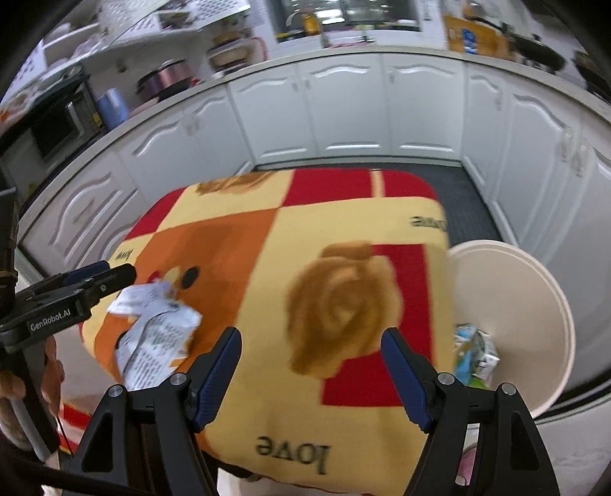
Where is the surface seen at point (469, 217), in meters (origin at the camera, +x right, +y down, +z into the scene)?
(0.759, -0.251, 0.894)

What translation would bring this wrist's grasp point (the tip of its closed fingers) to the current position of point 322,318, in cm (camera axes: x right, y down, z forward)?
(1.2, 0.5, 7.0)

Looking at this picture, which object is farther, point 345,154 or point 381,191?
point 345,154

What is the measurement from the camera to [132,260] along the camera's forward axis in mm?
337

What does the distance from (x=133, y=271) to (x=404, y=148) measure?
1.46 metres

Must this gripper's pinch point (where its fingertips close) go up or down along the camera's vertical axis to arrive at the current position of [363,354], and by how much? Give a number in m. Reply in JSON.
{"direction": "down", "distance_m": 0.028}

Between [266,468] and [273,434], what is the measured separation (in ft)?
0.10

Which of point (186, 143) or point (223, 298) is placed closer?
point (223, 298)

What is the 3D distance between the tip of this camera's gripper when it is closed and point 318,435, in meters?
0.08

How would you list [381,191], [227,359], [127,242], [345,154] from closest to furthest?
[227,359] < [381,191] < [127,242] < [345,154]

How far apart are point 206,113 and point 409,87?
1088mm

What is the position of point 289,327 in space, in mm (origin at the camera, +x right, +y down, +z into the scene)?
(-16, 49, 200)

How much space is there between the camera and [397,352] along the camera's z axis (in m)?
0.09

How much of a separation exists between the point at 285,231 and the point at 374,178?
157 mm

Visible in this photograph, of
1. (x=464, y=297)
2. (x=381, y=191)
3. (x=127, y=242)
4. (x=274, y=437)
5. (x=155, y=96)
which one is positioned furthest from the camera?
(x=155, y=96)

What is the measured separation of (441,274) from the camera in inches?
7.87

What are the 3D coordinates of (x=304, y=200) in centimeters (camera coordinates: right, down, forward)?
(-0.4, -9.7, 31.3)

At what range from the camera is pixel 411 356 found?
0.282 feet

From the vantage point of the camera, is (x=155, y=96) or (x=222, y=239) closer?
(x=222, y=239)

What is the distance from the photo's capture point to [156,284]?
0.25 m

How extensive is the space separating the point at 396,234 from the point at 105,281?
0.923 ft

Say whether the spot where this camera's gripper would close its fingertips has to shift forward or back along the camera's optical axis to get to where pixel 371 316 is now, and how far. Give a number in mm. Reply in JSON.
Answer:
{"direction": "forward", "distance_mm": 61}

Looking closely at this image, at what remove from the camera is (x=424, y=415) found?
6.1 centimetres

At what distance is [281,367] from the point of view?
0.18 metres

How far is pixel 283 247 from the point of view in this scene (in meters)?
0.26

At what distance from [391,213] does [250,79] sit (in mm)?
1360

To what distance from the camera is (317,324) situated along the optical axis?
0.644 ft
